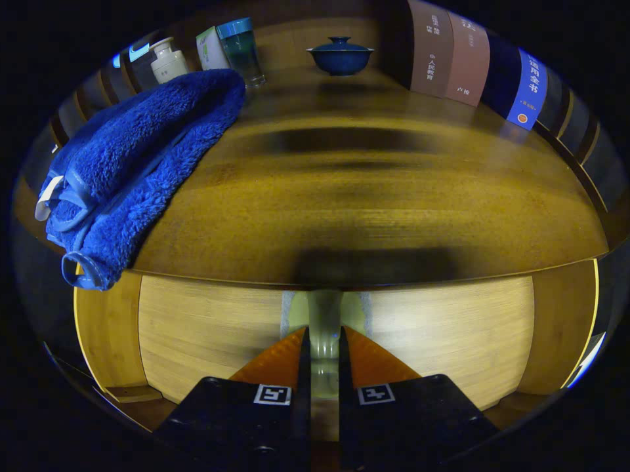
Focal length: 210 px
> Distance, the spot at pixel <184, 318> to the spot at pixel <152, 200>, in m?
0.172 m
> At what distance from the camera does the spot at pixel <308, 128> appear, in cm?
11.1 cm
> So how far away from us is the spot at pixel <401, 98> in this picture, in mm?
126 mm
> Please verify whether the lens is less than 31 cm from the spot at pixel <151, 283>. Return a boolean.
true
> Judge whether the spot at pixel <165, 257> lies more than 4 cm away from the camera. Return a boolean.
true
